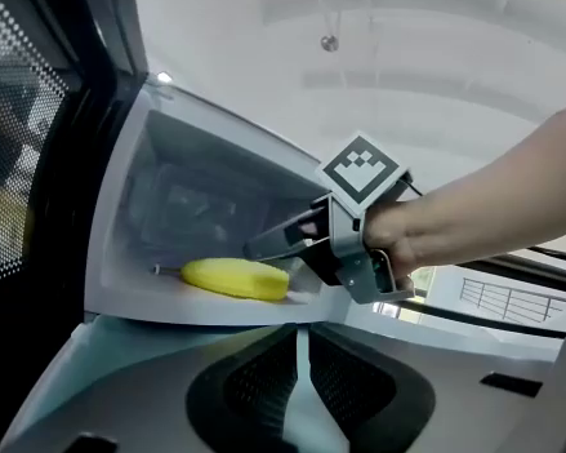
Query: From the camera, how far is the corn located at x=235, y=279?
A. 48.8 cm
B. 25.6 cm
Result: B
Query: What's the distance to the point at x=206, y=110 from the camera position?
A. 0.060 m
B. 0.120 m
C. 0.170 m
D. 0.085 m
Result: C
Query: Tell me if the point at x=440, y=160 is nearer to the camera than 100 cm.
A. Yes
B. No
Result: B
